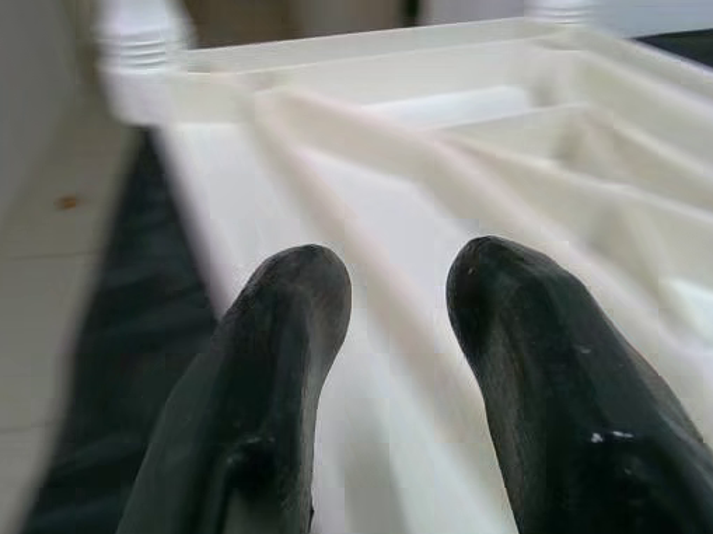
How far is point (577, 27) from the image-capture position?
1.259 feet

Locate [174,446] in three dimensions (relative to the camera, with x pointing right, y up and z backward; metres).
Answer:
(-0.019, -0.019, -0.062)

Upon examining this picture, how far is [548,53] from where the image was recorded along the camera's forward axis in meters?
0.379

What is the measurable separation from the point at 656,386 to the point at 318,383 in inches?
1.68

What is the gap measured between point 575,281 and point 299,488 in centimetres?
4.4

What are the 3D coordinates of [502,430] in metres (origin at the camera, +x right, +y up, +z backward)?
(0.019, -0.022, -0.078)

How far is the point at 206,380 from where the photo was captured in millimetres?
66

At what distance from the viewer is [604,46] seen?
1.223ft

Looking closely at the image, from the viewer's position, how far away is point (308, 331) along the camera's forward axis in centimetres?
7.5

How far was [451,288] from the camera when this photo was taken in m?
0.099

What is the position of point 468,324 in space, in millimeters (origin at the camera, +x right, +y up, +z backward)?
(17, -9, -90)

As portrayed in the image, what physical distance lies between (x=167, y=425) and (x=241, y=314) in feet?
0.054

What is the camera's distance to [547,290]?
7.5 centimetres

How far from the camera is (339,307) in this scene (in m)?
0.090

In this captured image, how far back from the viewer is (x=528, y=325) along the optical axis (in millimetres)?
72

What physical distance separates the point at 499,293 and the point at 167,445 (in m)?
0.047
